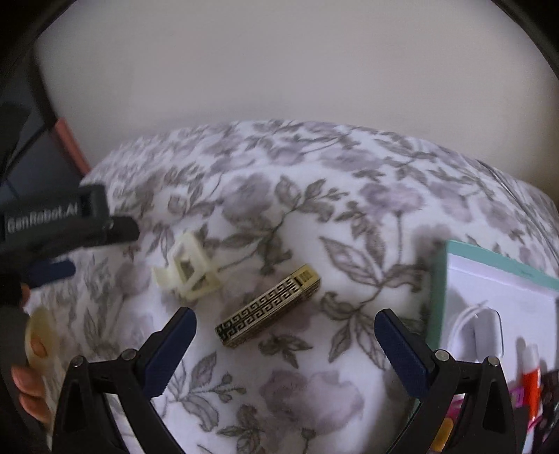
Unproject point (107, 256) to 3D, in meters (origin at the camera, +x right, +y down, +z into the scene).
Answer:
(-0.236, 0.014, 0.217)

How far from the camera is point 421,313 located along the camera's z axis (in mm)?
129

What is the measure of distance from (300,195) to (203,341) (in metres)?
0.162

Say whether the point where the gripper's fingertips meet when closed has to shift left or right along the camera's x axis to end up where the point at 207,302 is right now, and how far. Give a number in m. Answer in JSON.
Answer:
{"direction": "left", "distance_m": 0.063}

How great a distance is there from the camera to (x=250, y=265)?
17.7 centimetres

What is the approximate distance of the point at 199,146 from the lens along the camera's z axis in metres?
0.331

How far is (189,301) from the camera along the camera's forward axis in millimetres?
166

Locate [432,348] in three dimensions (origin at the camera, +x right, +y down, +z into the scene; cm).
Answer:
(9.1, 6.3, 9.8)

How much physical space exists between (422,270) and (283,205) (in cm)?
14.1

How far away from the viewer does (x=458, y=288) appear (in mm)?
129

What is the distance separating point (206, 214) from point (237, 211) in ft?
0.122

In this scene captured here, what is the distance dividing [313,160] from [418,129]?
193 millimetres

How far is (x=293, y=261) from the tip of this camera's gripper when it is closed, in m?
0.050

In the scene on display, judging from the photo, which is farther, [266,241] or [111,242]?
[266,241]

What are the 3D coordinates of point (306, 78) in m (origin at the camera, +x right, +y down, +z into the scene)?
(0.036, -0.271, 0.268)

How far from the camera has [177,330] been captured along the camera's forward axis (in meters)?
0.084

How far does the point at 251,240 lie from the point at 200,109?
39.1cm

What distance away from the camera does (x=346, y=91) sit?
262mm

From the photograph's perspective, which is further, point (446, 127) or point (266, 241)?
point (446, 127)

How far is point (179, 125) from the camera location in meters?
0.436

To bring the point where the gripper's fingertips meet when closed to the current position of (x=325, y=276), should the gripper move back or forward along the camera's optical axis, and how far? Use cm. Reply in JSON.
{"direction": "forward", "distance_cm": 3.1}

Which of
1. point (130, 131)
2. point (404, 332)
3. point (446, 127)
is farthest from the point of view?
point (130, 131)

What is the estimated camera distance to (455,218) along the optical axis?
0.552ft

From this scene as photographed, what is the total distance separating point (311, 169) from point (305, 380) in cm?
21.2

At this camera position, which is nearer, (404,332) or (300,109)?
(404,332)

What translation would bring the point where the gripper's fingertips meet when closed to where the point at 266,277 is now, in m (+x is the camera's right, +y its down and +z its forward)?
(-0.015, -0.012, 0.039)

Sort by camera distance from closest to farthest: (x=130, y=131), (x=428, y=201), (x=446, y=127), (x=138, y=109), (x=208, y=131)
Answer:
(x=428, y=201) < (x=446, y=127) < (x=208, y=131) < (x=138, y=109) < (x=130, y=131)
